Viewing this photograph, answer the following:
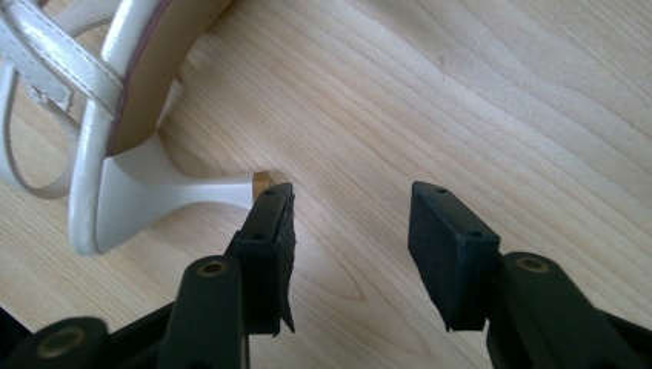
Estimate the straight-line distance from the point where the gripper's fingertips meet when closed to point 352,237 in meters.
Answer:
0.040

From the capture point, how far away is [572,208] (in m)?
0.142

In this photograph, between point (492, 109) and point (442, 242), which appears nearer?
point (442, 242)

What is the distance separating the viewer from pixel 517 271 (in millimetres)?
66

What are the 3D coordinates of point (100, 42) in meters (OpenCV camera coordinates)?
(-0.103, -0.066, 0.152)

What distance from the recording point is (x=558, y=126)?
140mm

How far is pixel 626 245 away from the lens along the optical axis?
0.141 metres

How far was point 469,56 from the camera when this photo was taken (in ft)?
0.462

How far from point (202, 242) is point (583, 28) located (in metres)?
0.188

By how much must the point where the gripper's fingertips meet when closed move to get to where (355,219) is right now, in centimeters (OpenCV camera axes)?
(0.5, 0.7, 3.7)

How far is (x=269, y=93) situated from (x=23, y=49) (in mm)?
82

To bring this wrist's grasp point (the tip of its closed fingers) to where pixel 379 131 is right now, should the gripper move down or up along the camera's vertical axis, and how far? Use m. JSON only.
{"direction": "up", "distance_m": 0.032}

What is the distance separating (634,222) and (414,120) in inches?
4.03

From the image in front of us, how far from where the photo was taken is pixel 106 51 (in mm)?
94

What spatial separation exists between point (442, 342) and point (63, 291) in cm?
18.1

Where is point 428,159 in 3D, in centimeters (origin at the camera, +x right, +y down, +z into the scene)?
(4.5, -1.1, 14.5)

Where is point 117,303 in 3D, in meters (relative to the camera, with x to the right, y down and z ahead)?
(-0.099, 0.057, 0.159)

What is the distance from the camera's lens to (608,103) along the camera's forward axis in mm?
138

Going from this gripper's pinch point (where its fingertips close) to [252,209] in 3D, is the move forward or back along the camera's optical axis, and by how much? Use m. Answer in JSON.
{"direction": "back", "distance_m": 0.024}

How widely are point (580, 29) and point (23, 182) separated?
8.94 inches

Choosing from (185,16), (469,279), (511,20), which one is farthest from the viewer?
(511,20)

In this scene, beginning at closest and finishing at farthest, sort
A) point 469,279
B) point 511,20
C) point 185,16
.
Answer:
1. point 469,279
2. point 185,16
3. point 511,20

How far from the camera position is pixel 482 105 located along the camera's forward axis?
142 millimetres

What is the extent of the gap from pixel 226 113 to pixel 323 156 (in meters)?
0.048

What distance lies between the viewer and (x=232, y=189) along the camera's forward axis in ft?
0.439

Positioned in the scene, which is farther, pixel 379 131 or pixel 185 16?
pixel 379 131

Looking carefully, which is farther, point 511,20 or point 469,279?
point 511,20
